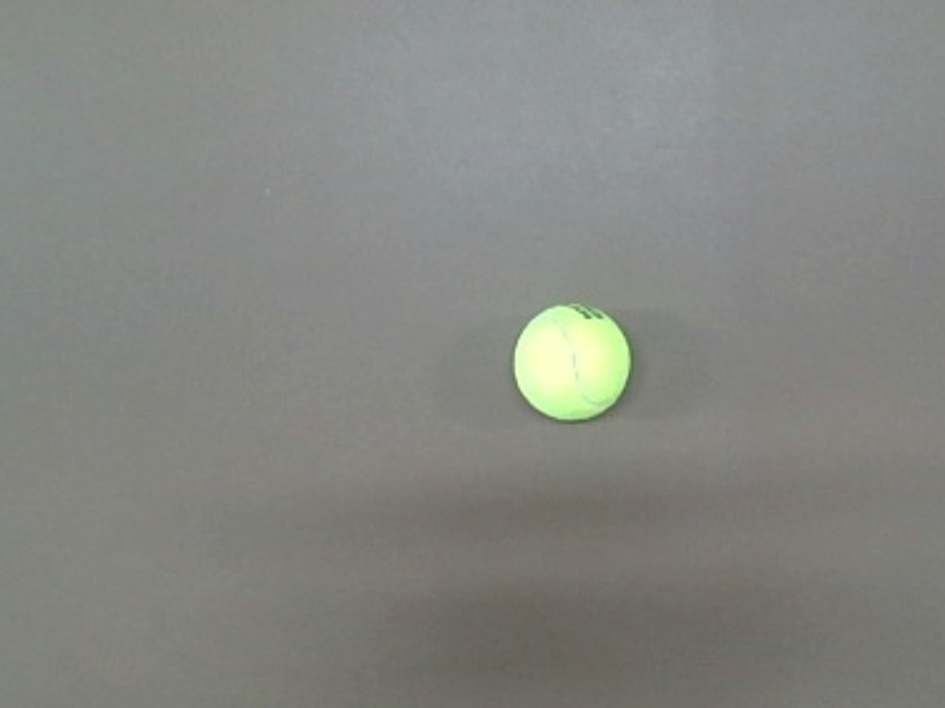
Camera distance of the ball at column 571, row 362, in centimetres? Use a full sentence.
The ball at column 571, row 362 sits 53.1 cm from the camera.
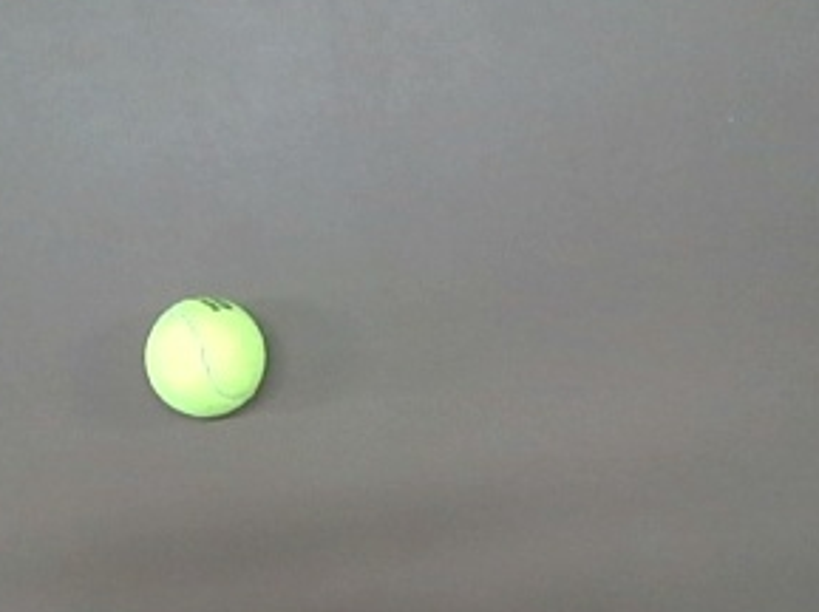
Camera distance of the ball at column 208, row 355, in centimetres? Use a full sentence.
The ball at column 208, row 355 sits 58.4 cm from the camera.
